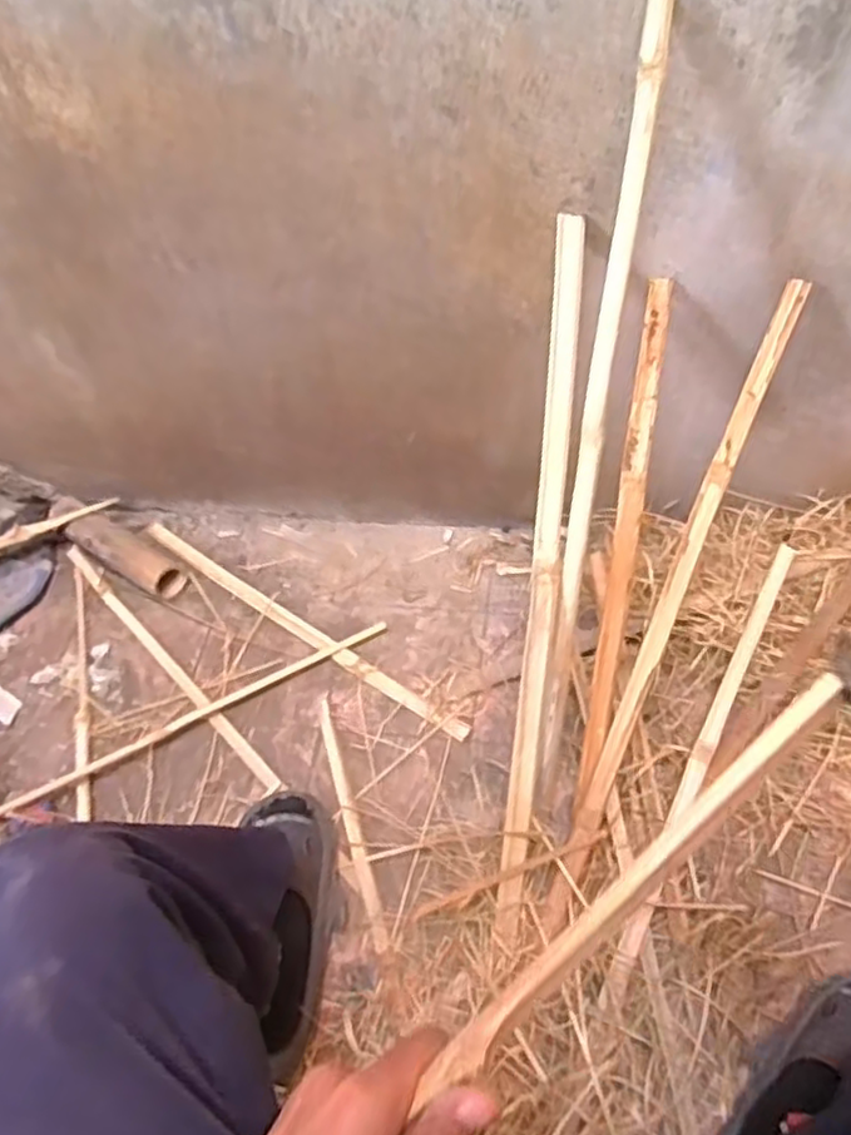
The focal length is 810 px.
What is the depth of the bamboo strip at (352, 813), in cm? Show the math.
Edge pixels: (320, 702), (384, 957)
Real size ≈ 32.5 cm
Apparent size = √((384 - 320)² + (957 - 702)²) = 263 px
Depth = focal length · real size / apparent size = 810 · 32.5 / 263 = 100.1 cm
